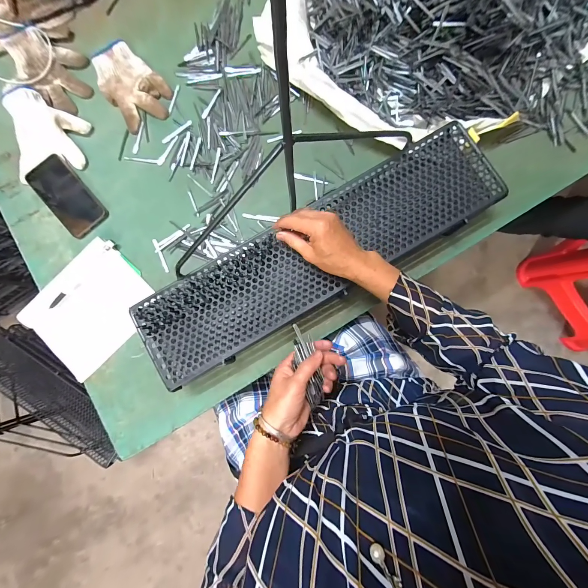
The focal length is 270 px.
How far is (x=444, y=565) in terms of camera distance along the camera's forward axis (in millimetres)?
164

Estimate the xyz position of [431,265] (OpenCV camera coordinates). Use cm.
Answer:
(24.5, -5.0, 47.4)

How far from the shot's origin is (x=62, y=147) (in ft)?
1.709

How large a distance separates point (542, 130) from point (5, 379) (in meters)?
1.631

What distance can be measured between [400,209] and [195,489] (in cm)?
121.6

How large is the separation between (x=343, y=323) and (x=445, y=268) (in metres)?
0.812

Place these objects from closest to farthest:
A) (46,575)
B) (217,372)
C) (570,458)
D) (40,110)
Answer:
(570,458) < (217,372) < (40,110) < (46,575)

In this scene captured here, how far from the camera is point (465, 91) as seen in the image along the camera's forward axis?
47.4 centimetres

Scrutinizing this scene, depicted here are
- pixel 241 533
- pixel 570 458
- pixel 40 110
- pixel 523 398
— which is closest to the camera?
pixel 570 458

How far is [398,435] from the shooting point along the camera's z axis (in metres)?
0.260

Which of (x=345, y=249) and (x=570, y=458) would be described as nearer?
(x=570, y=458)

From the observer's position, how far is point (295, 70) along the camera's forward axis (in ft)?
1.563

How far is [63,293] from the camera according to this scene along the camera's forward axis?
0.474 meters

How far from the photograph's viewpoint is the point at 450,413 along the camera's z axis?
0.931 ft

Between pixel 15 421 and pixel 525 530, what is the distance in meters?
1.234

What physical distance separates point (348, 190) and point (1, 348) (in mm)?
1260

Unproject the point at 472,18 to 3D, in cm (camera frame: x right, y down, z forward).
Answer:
(29.4, -45.4, 43.9)

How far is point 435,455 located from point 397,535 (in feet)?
0.220

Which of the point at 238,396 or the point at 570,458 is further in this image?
the point at 238,396

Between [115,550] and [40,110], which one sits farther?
[115,550]

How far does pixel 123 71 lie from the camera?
534 mm

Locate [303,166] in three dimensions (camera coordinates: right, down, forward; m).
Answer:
(0.018, -0.242, 0.508)

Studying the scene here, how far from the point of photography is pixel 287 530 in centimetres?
23.8
